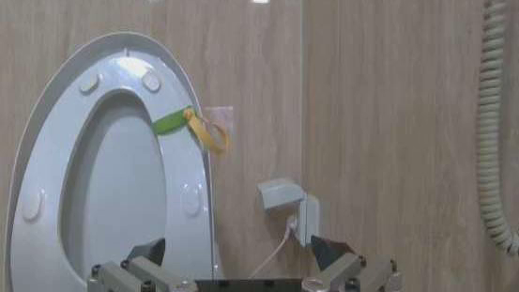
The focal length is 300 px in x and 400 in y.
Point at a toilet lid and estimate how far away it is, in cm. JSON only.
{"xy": [100, 186], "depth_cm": 63.2}
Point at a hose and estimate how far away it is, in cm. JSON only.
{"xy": [508, 238], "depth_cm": 29.2}
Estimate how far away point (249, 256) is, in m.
0.965
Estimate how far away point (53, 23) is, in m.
0.884
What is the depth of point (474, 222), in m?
0.363
